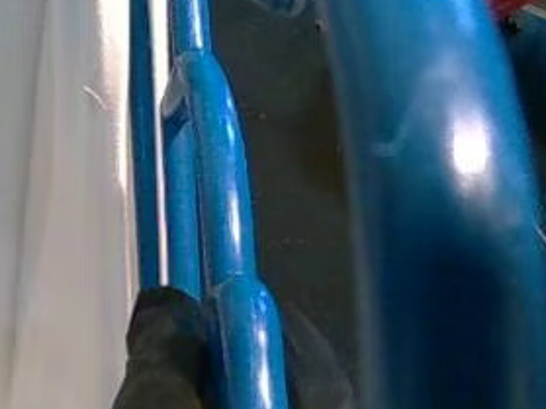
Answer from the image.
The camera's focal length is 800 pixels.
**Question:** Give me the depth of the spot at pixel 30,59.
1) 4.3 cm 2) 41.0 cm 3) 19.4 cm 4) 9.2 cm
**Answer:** 3

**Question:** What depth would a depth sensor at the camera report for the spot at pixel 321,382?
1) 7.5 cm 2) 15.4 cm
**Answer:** 1

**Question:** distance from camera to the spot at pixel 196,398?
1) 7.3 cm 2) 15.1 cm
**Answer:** 1

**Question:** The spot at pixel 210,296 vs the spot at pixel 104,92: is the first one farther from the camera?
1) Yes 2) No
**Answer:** 2

